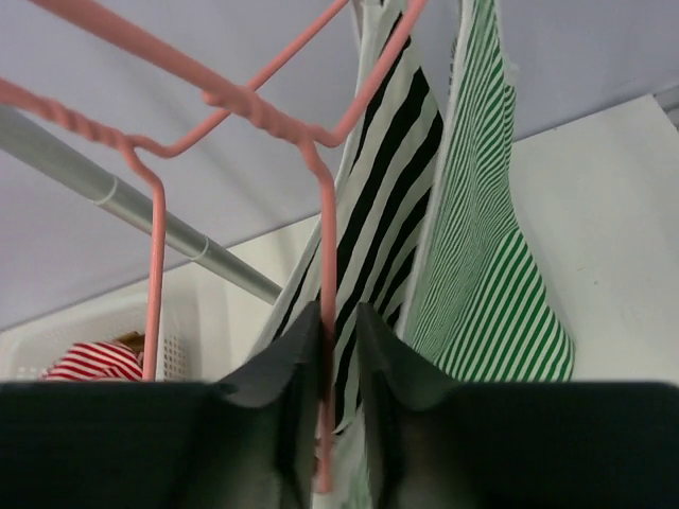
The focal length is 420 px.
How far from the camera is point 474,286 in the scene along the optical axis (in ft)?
1.375

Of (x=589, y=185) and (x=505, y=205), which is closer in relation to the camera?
(x=505, y=205)

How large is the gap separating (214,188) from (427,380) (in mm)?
474

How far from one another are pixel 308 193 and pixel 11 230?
0.362 meters

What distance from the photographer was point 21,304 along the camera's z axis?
67.1 centimetres

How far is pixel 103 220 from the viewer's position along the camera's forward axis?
20.28 inches

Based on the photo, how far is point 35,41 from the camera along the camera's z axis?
1.001 feet

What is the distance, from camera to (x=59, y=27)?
299mm

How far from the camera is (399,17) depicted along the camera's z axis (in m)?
0.209

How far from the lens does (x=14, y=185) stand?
0.428 metres

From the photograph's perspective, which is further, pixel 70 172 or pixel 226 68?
pixel 226 68

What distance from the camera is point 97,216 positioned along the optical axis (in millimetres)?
506

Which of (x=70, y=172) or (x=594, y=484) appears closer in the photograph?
(x=594, y=484)

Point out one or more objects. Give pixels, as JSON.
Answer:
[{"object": "pink hanger", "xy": [327, 212]}]

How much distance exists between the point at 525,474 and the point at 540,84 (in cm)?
53.0

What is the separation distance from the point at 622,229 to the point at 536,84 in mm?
195

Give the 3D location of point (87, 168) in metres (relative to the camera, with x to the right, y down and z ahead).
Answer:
(-0.143, -0.051, 0.229)

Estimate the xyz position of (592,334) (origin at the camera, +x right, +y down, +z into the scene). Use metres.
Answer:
(0.271, 0.082, 0.448)
